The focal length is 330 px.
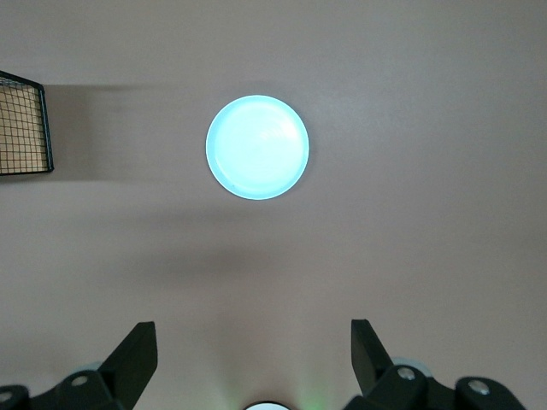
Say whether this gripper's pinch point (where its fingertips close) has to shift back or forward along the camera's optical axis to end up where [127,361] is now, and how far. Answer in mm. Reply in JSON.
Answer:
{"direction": "back", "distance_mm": 43}

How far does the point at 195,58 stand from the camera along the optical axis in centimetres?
58.6

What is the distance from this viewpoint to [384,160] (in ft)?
2.01

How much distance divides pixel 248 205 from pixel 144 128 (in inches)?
9.39

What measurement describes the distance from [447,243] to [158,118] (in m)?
0.59

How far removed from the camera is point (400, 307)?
0.66m

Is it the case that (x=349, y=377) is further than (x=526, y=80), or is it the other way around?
(x=349, y=377)

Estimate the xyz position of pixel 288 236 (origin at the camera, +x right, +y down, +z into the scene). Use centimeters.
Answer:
(2.4, 5.7, 63.9)

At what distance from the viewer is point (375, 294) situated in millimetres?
656

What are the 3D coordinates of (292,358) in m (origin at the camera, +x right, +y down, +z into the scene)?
(0.035, 0.315, 0.682)

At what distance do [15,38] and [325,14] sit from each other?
21.53 inches

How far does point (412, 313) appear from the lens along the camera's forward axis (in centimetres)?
66.2

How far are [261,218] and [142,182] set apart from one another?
0.770ft

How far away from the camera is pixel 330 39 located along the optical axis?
577 mm

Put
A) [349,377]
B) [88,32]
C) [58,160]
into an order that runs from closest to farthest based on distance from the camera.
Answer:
[88,32] → [58,160] → [349,377]

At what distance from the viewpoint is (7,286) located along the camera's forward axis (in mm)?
661

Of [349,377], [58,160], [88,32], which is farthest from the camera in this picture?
[349,377]

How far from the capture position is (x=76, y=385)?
0.331 ft

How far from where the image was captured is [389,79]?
1.926ft

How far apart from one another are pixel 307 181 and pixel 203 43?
30.8cm

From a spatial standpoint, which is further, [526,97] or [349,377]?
[349,377]

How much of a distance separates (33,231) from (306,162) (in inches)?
21.56

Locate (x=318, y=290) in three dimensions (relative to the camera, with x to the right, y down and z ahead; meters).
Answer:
(0.085, 0.168, 0.657)

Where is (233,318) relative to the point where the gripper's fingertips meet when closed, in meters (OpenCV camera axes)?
(-0.074, 0.167, 0.504)

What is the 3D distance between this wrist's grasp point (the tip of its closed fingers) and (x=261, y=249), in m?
0.48

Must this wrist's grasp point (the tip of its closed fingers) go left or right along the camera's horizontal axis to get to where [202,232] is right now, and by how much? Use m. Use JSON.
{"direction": "left", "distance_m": 0.131}
